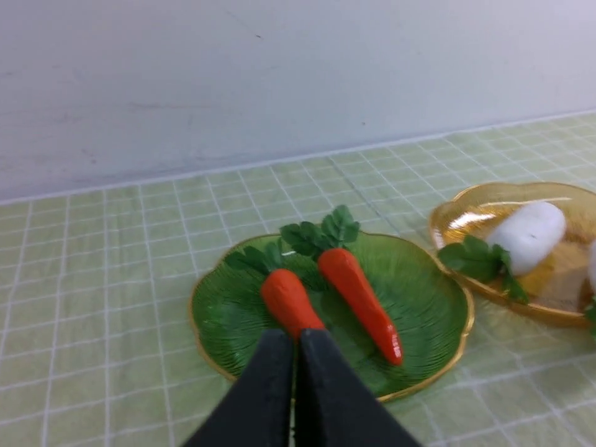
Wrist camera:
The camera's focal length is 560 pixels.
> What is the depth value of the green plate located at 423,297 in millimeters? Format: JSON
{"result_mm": 535}
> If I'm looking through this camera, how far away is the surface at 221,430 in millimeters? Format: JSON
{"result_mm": 77}
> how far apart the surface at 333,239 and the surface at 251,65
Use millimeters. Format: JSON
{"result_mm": 313}
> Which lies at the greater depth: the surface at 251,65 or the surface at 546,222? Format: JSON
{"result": "surface at 251,65"}
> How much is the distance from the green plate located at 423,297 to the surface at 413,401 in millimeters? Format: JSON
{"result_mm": 119}
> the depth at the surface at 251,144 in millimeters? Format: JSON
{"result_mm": 836}
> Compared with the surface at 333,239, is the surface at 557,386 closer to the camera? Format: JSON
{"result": true}
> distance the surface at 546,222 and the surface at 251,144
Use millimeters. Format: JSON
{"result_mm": 430}
